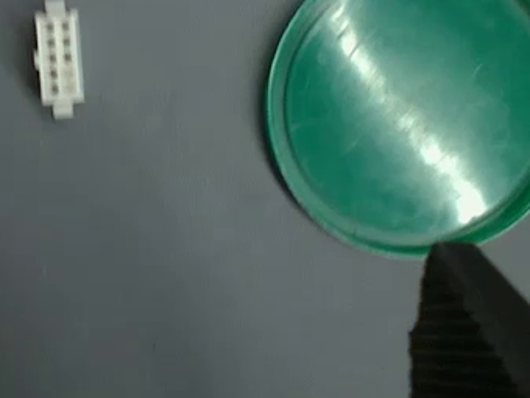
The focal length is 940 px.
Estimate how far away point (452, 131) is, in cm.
26.9
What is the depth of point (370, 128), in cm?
26.7
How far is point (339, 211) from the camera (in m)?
0.268
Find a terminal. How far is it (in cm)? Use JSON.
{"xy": [61, 53], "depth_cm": 24.4}
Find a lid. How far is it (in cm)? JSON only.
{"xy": [420, 100], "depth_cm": 26.8}
